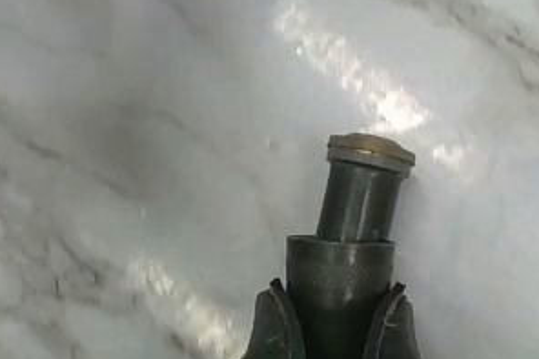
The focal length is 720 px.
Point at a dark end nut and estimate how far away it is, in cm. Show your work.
Position in the image: (368, 150)
Endpoints: (328, 143), (414, 160)
Span in pixels = √((414 − 328)² + (160 − 143)²) = 88 px
True span ≈ 1.7 cm
Depth = focal length × true span ÷ span in pixels = 720 × 1.7 ÷ 88 = 13.9 cm
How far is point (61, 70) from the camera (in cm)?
16.5
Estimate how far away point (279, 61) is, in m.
0.162
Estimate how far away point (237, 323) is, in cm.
15.9
